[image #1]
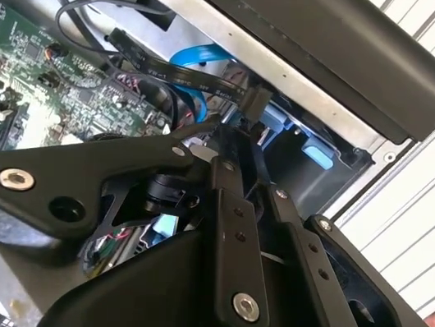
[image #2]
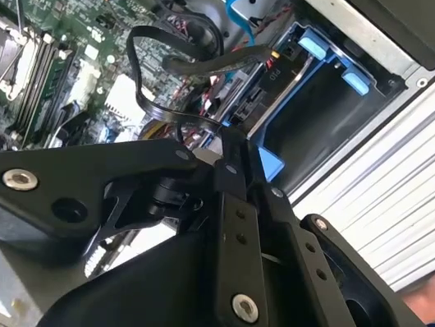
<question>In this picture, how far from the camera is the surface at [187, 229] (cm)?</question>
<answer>about 11.0 centimetres</answer>
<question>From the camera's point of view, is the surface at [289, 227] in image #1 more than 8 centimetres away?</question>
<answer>yes</answer>
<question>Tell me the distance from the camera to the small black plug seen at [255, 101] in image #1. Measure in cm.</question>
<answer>about 12.9 centimetres</answer>
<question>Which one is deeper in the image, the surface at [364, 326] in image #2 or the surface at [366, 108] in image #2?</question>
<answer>the surface at [366, 108] in image #2</answer>
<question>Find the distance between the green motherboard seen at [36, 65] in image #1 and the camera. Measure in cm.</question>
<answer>about 30.2 centimetres</answer>
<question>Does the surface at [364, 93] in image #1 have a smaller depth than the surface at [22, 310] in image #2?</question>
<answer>no</answer>
